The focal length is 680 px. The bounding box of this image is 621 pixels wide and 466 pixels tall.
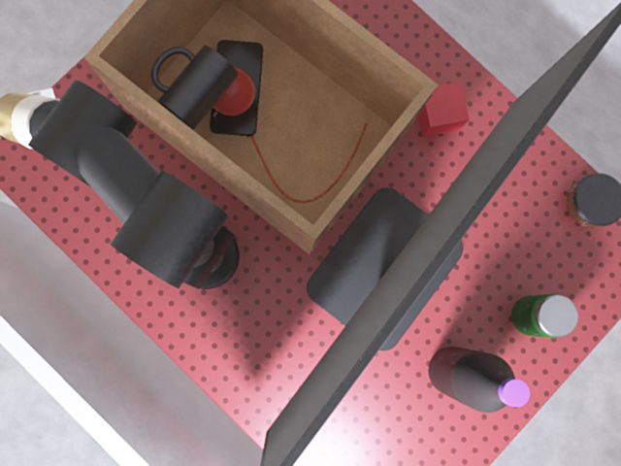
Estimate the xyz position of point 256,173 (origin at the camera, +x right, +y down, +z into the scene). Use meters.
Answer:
(-0.086, -0.095, 1.092)

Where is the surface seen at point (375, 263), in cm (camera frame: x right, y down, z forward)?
(10.3, 4.8, 107.4)

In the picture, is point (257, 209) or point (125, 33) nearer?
point (125, 33)

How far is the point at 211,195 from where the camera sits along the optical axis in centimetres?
108.8

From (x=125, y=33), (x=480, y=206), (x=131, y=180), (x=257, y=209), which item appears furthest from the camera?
(x=257, y=209)

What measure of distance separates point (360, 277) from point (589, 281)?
0.368m

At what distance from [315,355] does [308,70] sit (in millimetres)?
458

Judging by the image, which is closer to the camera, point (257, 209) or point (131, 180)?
point (131, 180)

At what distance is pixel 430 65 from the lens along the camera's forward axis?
3.693 ft

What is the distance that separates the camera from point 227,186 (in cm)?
104.8

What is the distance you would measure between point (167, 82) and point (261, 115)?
161 mm

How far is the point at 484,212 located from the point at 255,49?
0.451m

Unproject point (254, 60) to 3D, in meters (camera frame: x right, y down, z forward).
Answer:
(-0.090, -0.277, 1.100)

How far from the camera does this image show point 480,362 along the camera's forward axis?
2.850 ft

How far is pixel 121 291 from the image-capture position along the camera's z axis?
1.066 meters

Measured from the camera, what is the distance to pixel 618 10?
649 millimetres

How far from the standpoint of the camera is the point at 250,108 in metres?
1.091

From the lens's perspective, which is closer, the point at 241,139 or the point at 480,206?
the point at 480,206

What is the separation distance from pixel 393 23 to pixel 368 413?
63.0cm

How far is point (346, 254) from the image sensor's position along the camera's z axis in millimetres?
1075

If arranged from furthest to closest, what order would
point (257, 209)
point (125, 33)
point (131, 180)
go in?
point (257, 209) > point (125, 33) > point (131, 180)

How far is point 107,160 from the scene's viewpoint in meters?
0.684

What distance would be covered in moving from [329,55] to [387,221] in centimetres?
27.1
